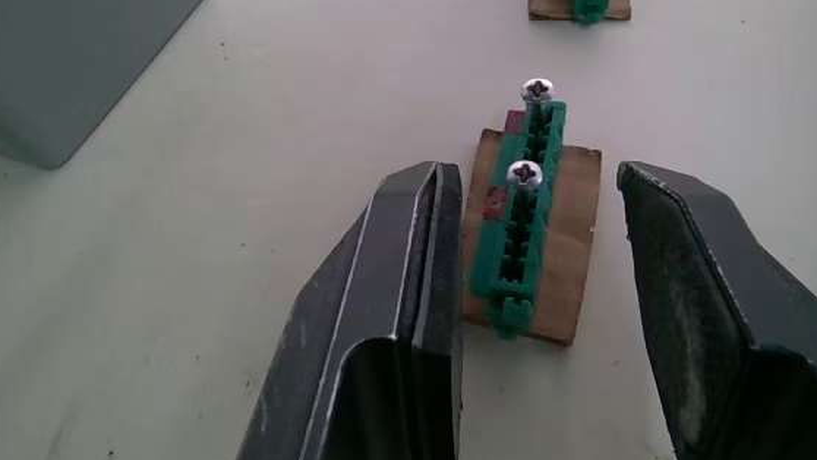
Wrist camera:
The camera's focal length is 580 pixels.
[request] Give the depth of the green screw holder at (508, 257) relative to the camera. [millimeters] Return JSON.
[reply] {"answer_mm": 102}
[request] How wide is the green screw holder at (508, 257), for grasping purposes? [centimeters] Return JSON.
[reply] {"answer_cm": 1.2}
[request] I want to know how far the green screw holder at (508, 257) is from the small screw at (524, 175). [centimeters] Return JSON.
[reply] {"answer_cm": 1.6}
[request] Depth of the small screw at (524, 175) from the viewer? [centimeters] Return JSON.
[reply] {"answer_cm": 10.7}
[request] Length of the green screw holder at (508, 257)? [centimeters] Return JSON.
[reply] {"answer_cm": 4.4}
